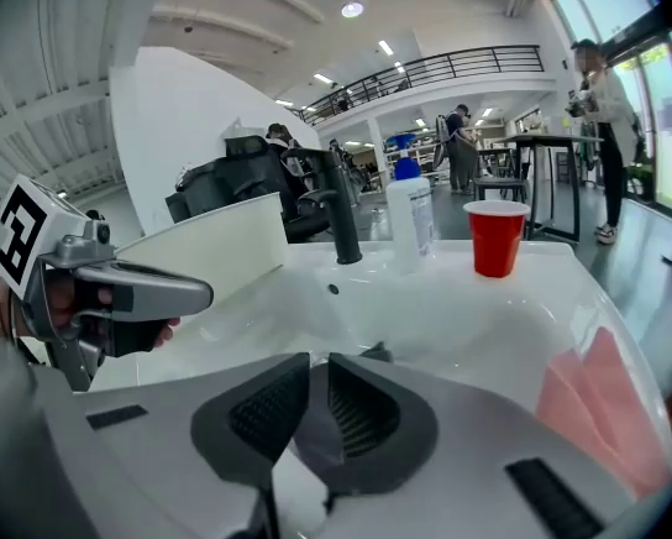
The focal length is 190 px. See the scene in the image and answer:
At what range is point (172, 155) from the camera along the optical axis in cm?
158.6

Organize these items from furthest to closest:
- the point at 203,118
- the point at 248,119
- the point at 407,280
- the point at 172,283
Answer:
the point at 248,119 > the point at 203,118 > the point at 407,280 > the point at 172,283

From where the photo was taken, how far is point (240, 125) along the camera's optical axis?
6.543ft

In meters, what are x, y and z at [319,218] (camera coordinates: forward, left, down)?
(1.101, 0.099, -0.312)

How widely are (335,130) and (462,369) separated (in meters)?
6.85

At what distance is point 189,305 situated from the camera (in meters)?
0.12

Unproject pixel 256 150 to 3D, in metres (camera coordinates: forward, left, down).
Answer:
(1.185, 0.590, -0.908)

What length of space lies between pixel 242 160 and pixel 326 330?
1.39 m

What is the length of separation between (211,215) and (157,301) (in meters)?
0.18

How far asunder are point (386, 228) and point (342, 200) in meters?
2.06

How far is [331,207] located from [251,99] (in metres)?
3.96

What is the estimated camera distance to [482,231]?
0.17m

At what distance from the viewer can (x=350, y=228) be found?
29.2 centimetres

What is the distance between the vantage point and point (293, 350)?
0.32 m

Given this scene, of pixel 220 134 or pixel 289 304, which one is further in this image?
pixel 220 134

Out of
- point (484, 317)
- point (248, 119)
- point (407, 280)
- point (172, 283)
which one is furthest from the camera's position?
point (248, 119)

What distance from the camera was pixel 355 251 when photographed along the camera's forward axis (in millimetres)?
307

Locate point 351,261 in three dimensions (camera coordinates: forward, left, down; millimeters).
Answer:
(310, -26, -13)

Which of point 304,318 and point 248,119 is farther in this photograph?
point 248,119

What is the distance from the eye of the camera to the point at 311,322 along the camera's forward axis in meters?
0.34

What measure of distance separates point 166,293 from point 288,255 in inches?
11.41

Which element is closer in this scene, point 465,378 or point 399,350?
point 465,378

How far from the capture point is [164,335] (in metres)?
0.12
